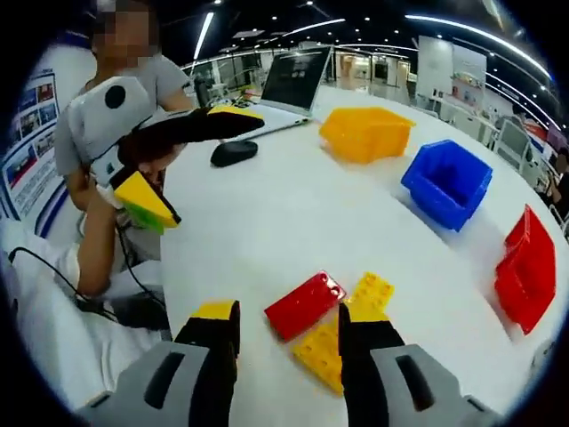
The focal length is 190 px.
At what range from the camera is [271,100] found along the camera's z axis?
1.970ft

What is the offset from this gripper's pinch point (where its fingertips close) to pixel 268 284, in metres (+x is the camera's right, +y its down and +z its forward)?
(-0.031, 0.012, 0.045)

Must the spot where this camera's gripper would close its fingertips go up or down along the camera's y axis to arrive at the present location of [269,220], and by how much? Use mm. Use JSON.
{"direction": "up", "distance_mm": 49}

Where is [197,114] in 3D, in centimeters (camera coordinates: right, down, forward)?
(-7.3, -8.1, 12.3)

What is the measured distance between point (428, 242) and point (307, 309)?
172 millimetres

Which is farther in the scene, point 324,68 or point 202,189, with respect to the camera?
point 324,68

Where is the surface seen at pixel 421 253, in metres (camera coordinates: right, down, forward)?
(0.155, 0.044, 0.176)

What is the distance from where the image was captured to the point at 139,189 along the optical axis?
0.09 m

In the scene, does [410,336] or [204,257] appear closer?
[410,336]

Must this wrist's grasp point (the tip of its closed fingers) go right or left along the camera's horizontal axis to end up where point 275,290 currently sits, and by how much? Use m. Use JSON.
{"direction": "left", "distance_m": 0.024}

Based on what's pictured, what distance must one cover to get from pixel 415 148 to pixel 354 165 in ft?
0.72

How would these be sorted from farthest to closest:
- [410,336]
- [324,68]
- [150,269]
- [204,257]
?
[324,68] → [150,269] → [204,257] → [410,336]

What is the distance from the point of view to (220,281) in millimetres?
177

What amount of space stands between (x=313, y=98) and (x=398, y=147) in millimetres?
268

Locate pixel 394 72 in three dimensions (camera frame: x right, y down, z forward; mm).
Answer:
(2707, -3653, 3178)

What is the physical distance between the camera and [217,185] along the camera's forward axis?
300mm

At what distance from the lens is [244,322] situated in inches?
5.75

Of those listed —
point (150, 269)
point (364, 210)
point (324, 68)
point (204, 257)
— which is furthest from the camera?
point (324, 68)

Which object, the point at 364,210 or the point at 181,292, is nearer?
the point at 181,292

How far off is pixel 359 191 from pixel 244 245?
0.17 metres

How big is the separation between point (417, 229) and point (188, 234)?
0.30m

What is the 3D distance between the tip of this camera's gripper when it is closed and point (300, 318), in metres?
0.03

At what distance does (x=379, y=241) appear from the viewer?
195 millimetres

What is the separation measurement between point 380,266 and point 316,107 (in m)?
0.66

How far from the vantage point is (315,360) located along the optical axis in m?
0.10

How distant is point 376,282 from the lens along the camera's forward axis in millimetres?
141

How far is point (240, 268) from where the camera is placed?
0.19 meters
